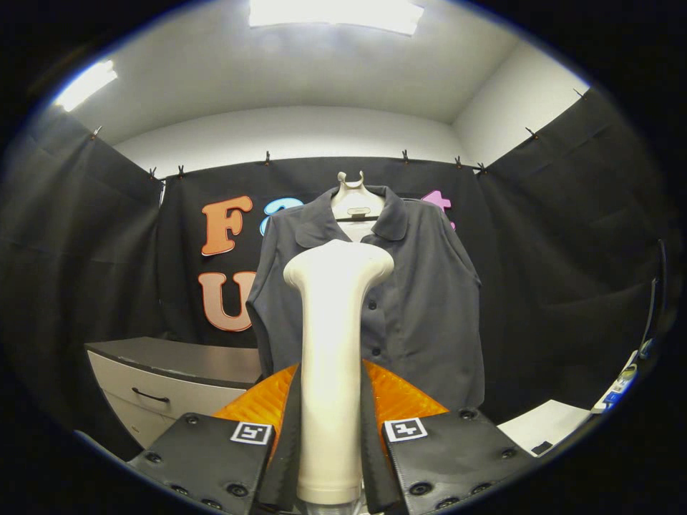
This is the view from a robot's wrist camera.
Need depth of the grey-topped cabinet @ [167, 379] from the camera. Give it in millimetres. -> 332 millimetres
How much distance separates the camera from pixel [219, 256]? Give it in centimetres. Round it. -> 106 centimetres
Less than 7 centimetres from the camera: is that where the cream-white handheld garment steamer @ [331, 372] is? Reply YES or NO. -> NO
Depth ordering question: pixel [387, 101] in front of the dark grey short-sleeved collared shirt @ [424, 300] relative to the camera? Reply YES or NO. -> NO
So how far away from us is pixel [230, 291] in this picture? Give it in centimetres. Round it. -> 103 centimetres
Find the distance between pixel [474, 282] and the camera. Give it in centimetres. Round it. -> 41 centimetres
